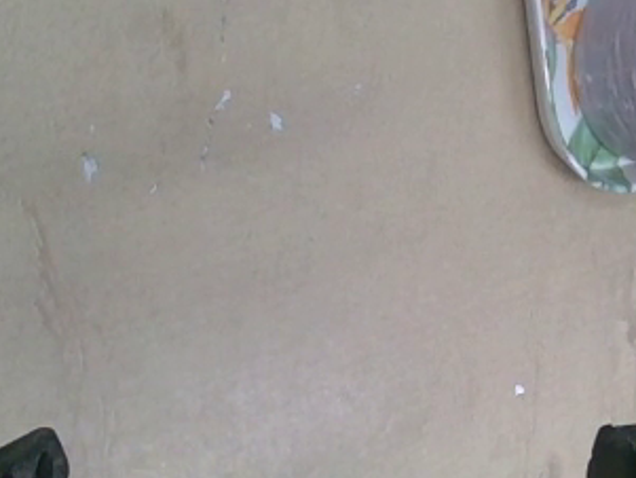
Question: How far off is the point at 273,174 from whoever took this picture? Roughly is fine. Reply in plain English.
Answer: In this image, the depth of the point at 273,174 is roughly 34 centimeters.

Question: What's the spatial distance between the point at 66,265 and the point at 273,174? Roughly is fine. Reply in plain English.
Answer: The actual distance between the point at 66,265 and the point at 273,174 is close to 8 centimeters.

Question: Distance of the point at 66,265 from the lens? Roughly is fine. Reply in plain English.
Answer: From the lens, the point at 66,265 is about 31 centimeters away.

